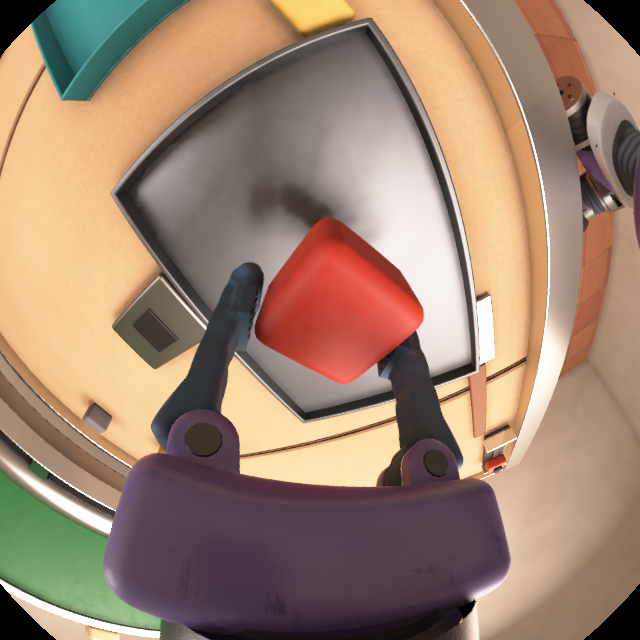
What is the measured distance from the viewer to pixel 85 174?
129 millimetres

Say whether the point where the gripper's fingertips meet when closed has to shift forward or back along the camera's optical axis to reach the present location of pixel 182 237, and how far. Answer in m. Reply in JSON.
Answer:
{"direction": "forward", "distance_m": 0.034}

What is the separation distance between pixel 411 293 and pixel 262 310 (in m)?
0.06

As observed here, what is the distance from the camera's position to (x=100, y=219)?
15.7cm

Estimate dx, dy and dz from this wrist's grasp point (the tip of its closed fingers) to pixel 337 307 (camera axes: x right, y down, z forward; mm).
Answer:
(5, 4, -48)

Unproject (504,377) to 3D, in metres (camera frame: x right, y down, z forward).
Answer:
(0.266, 0.083, 0.286)

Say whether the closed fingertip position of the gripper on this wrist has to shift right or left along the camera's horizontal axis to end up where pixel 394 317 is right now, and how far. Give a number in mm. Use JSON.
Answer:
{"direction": "right", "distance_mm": 27}

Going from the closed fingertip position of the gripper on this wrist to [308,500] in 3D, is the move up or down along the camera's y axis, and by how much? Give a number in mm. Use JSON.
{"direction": "down", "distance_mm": 41}

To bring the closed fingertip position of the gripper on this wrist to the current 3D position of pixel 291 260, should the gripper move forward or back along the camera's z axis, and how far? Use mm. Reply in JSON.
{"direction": "back", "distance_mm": 32}

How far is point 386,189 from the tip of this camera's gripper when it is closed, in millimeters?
89

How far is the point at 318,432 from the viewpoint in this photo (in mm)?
347

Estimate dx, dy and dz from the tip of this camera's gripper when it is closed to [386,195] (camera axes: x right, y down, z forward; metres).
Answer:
(0.043, -0.074, 0.012)

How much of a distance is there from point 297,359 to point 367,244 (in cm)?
5.9

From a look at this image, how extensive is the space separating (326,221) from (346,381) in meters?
0.07

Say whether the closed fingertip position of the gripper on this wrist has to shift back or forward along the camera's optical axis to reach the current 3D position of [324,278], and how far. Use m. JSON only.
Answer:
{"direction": "back", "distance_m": 0.055}

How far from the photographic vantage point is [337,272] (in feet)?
0.26

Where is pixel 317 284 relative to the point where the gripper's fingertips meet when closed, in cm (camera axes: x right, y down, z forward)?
(-0.1, -0.3, -5.4)

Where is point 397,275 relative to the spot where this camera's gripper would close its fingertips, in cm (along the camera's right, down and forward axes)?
(3.2, -1.0, -3.4)

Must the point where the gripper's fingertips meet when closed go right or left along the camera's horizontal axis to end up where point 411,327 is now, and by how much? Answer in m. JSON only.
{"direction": "right", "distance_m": 0.035}

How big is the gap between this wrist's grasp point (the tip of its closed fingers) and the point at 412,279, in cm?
9.0
